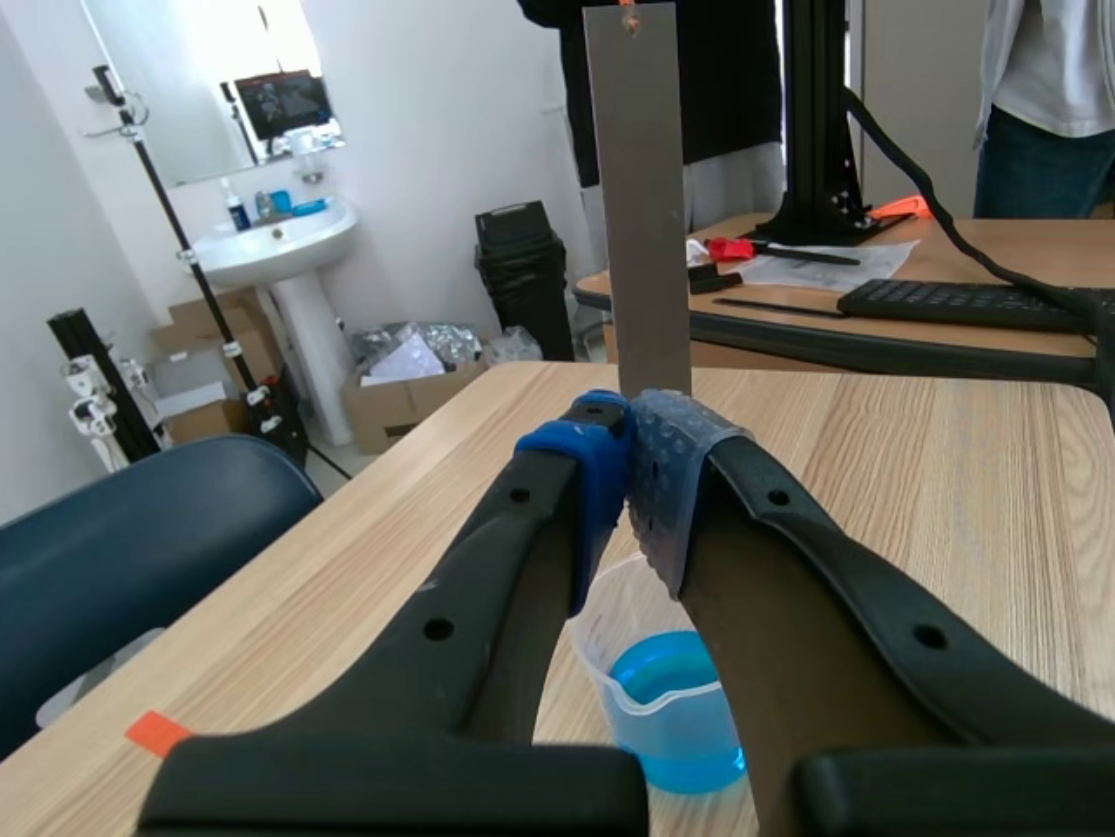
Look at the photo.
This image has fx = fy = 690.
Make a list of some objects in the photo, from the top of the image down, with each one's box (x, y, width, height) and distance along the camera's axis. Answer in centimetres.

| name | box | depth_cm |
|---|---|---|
| wall mirror | [84, 0, 259, 185] | 240.5 |
| white pedestal sink | [193, 199, 166, 247] | 217.2 |
| black trash bin | [476, 202, 99, 159] | 245.5 |
| black keyboard | [838, 281, 277, 52] | 63.3 |
| clear plastic bag | [483, 326, 61, 40] | 247.8 |
| cardboard box | [341, 363, 147, 92] | 219.3 |
| cardboard box | [166, 399, 85, 46] | 200.7 |
| dark blue chair | [0, 436, 322, 323] | 57.4 |
| clear plastic beaker | [573, 555, 173, 238] | 28.3 |
| orange tape piece | [125, 711, 68, 48] | 41.3 |

